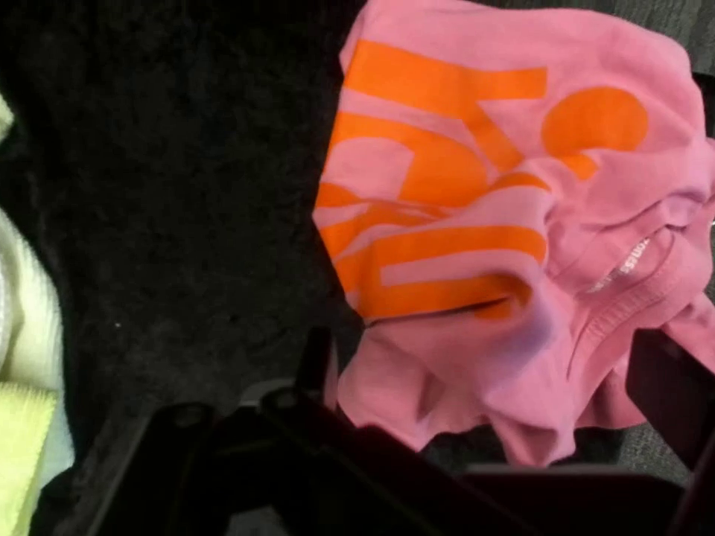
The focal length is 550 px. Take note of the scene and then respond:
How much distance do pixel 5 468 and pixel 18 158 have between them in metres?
0.135

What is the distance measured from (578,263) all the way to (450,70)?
89 millimetres

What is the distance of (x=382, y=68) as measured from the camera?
0.713 ft

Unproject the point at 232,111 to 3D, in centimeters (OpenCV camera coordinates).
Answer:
(-5.7, -7.2, 25.5)

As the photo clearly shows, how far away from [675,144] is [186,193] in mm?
202

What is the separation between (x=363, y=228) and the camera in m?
0.204

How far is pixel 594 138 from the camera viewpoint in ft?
0.628

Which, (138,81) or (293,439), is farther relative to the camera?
(138,81)

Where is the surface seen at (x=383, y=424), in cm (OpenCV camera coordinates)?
(1.1, 6.6, 22.7)

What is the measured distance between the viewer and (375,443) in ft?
0.305

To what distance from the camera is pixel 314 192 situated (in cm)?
25.5

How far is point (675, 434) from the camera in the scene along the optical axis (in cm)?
13.1

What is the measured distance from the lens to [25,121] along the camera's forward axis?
257 mm

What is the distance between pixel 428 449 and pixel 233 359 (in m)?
0.100

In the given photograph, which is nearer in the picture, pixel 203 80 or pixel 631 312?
pixel 631 312

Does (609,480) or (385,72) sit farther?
(385,72)

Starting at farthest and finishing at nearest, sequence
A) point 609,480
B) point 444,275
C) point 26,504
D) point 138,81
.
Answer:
point 138,81, point 26,504, point 444,275, point 609,480

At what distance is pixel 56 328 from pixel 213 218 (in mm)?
84

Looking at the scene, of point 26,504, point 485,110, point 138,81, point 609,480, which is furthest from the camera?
point 138,81

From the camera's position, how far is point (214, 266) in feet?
0.841

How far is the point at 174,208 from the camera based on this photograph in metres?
0.256

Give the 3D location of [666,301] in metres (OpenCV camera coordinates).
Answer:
(0.110, 0.012, 0.190)

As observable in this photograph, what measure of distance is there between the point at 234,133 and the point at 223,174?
0.019 m
